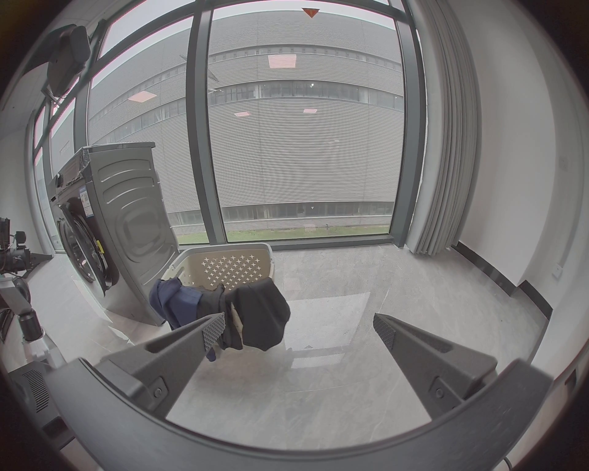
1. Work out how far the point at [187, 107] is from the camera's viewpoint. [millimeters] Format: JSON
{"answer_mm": 668}
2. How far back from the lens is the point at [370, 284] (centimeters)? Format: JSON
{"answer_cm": 85.7}
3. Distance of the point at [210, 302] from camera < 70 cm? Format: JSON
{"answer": true}
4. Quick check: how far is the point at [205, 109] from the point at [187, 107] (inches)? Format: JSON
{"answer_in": 5.4}
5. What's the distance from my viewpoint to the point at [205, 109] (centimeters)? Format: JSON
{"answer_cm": 78.1}
